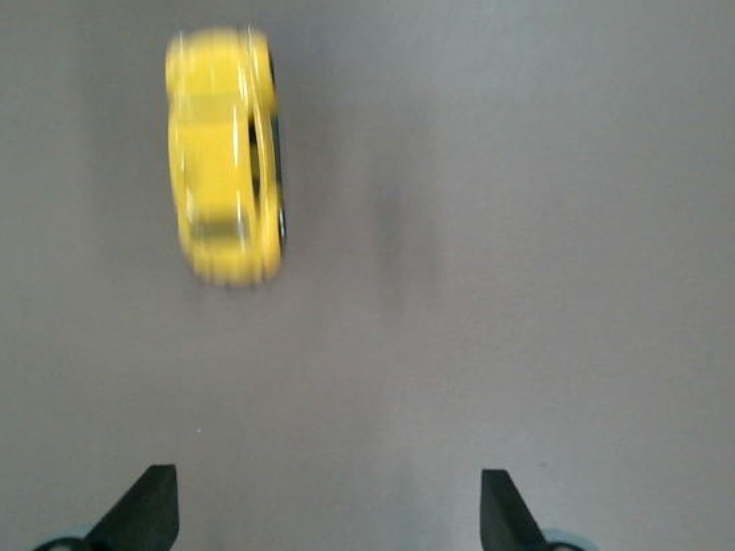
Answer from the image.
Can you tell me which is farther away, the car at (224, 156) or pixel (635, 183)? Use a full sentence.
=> In terms of distance to the camera, between the car at (224, 156) and pixel (635, 183) the larger belongs to pixel (635, 183).
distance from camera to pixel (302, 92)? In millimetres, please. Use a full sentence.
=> The depth at pixel (302, 92) is 246 mm.
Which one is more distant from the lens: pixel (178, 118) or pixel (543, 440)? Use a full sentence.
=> Of pixel (178, 118) and pixel (543, 440), the more distant from the viewpoint is pixel (543, 440).
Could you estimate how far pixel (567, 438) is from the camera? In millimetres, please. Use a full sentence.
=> The depth at pixel (567, 438) is 245 mm.
